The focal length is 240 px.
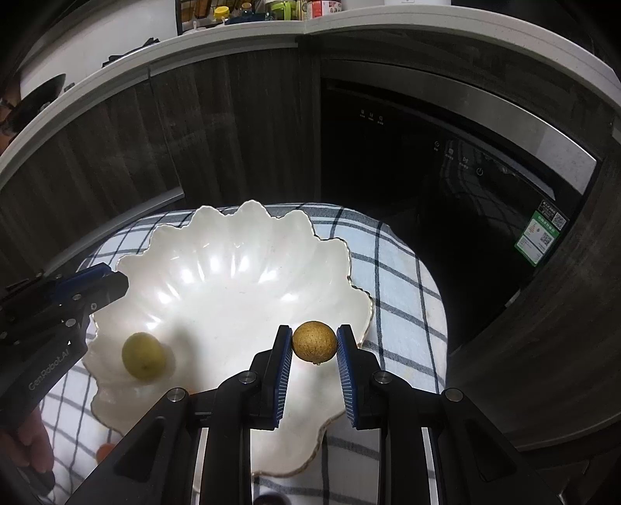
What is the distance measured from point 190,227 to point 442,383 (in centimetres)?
32.7

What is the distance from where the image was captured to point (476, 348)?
37.2 centimetres

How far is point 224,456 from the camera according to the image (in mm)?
41

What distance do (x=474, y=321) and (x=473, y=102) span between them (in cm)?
36.5

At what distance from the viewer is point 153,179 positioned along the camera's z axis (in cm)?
47.6

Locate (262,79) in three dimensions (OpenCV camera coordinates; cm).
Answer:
(-12.3, -45.5, 43.5)

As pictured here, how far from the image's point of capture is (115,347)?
0.18 m

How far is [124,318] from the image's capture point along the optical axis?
0.21m

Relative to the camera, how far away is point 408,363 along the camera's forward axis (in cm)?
20.3

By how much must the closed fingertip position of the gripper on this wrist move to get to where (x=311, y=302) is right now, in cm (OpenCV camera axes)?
(-0.4, -0.3, 10.4)

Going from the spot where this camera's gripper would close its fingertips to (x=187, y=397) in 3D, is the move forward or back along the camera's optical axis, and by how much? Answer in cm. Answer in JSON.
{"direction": "back", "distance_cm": 6.9}

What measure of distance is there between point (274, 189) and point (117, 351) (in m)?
0.62

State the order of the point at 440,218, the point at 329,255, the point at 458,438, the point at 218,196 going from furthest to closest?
1. the point at 218,196
2. the point at 440,218
3. the point at 329,255
4. the point at 458,438

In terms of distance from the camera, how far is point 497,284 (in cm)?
29.5

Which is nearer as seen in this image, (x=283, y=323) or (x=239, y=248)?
(x=283, y=323)

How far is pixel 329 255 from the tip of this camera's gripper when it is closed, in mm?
104

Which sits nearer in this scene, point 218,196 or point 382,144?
point 382,144

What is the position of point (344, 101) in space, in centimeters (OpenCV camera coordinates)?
(6.9, -36.8, 43.5)

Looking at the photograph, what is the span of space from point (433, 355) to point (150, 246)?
13.37 inches

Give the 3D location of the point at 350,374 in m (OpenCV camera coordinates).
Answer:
(0.013, 0.038, 0.079)

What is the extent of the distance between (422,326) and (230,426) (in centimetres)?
22.5

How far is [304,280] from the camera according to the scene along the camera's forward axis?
242 millimetres

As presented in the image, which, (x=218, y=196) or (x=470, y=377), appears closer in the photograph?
(x=470, y=377)

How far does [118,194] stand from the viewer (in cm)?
43.9

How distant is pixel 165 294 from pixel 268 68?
542 mm

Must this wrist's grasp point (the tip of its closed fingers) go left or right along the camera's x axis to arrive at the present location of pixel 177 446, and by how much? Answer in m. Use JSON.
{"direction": "left", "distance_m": 0.036}

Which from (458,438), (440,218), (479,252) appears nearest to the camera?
(458,438)
